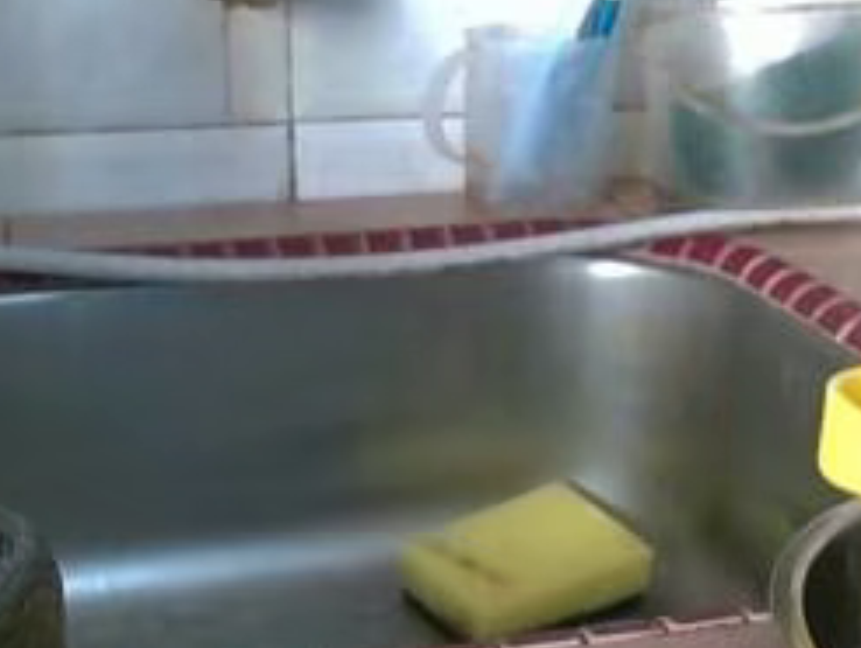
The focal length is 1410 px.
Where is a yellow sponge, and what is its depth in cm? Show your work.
Pixel: (526, 562)
Edge pixels: (417, 608), (630, 528)
Size in pixels = √((630 − 417)² + (608 − 528)²) = 228 px
True size ≈ 10.4 cm
Depth = focal length × true size ÷ size in pixels = 1410 × 10.4 ÷ 228 = 64.3 cm
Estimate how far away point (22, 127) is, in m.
0.631
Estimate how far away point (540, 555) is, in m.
0.624
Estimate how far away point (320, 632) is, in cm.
61.4
